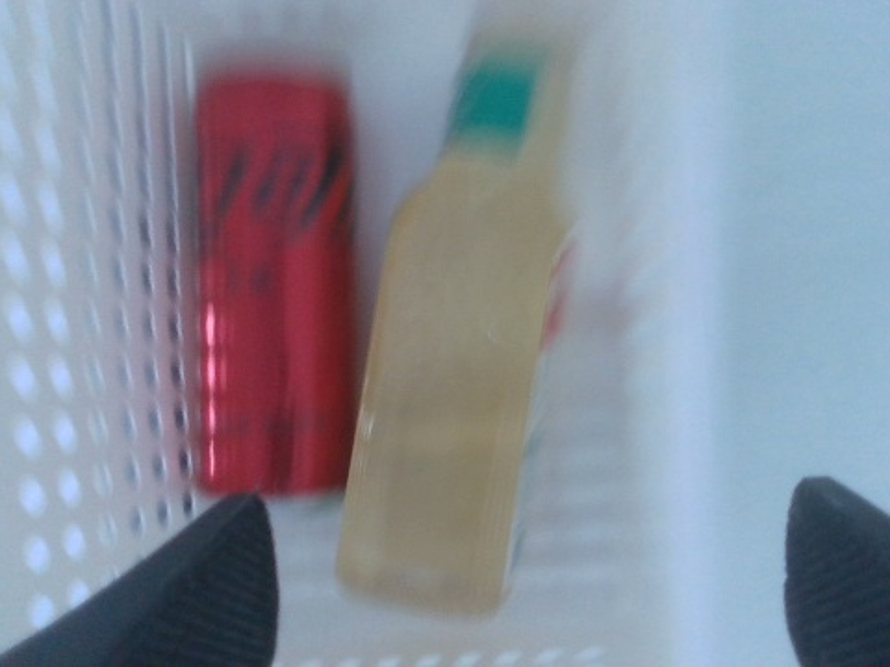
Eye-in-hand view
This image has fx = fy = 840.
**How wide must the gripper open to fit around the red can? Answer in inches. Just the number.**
2

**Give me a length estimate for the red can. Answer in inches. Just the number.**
5

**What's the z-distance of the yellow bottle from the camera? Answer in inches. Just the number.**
9

